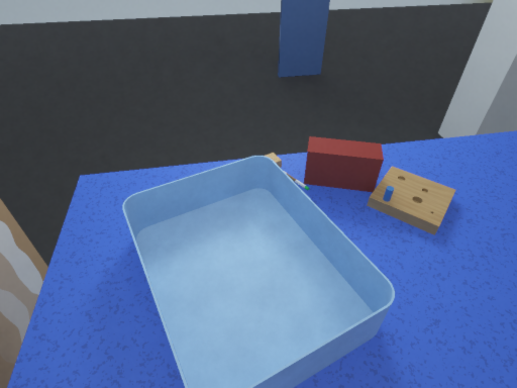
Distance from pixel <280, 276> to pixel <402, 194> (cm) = 31
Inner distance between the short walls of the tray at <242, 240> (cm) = 36
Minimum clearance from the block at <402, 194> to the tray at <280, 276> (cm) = 15
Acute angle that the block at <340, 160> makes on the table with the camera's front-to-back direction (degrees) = 80
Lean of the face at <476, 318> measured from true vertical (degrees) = 90
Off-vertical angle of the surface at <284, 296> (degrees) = 90
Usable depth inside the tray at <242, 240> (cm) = 8
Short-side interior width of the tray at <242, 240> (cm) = 28
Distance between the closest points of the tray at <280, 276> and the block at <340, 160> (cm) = 8
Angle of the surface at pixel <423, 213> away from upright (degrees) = 89
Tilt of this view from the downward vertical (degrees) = 48
